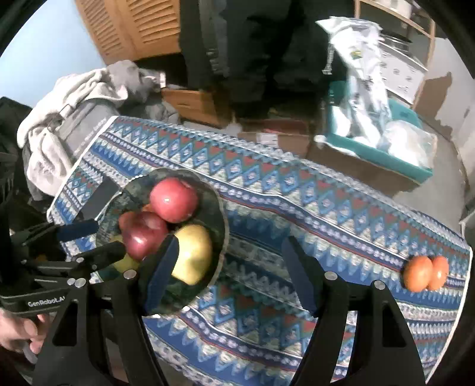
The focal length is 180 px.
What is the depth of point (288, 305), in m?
0.207
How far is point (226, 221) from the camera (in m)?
0.233
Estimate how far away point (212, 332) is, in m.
0.187
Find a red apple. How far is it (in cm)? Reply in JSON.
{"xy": [174, 199], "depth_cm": 25.5}
